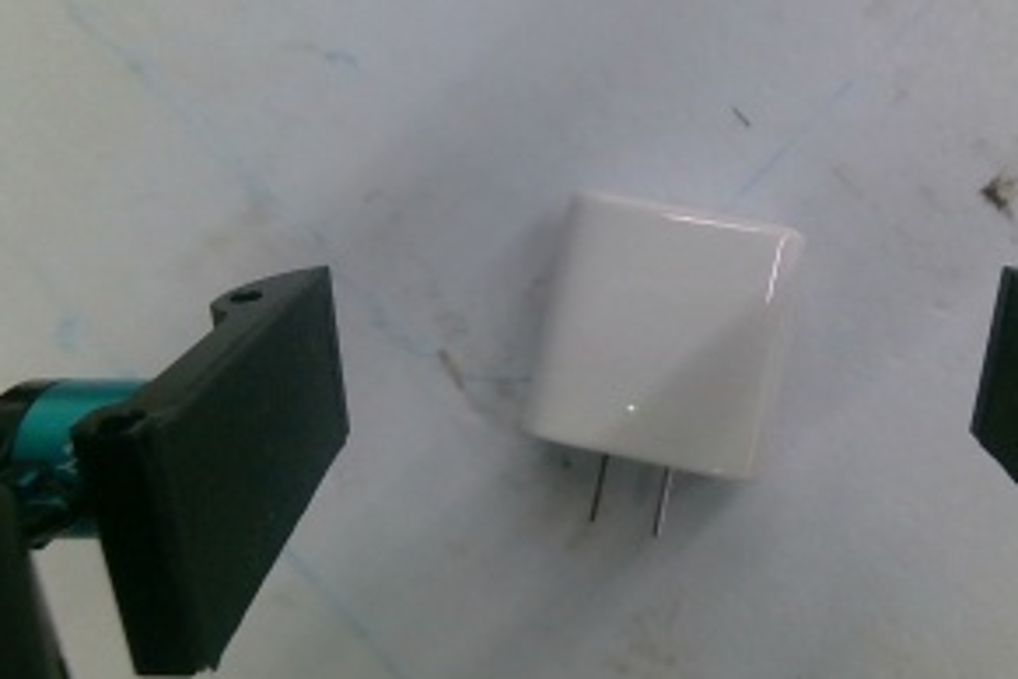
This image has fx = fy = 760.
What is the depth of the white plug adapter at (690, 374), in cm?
14.4
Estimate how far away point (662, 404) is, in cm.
14.2
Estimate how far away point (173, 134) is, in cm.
18.2
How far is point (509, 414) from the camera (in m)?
0.170
